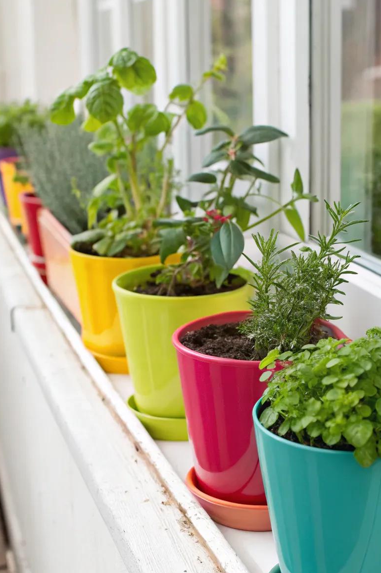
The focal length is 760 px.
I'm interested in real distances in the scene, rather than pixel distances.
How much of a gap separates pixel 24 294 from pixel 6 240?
0.63m

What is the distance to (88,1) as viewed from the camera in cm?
218

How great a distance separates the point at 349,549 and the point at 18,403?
1.48 m

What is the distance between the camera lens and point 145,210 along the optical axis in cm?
122

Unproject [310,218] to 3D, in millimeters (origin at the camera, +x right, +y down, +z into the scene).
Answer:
(164, -92, 1026)

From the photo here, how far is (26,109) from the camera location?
7.69ft

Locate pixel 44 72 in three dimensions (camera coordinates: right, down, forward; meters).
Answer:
(-0.51, -0.74, 2.66)

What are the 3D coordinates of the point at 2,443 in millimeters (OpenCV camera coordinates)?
(-631, 525, 2546)

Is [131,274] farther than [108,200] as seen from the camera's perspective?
No

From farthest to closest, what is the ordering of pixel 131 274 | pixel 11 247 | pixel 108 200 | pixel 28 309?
pixel 11 247, pixel 28 309, pixel 108 200, pixel 131 274

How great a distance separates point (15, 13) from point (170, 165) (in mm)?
2448

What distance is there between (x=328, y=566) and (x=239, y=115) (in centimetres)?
101

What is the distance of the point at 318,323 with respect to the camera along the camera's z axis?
2.41 feet

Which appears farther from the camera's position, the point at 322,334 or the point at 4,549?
the point at 4,549

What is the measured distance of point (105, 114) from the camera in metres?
1.04

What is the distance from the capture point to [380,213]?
1.04 meters

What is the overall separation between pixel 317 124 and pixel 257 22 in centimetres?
17

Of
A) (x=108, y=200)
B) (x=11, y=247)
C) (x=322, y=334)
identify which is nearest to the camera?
(x=322, y=334)

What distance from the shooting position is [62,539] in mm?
1286

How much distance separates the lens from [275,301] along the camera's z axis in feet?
2.27

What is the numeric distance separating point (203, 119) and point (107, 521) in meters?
0.63

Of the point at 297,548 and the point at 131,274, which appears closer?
the point at 297,548

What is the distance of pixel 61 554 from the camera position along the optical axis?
1.32 m
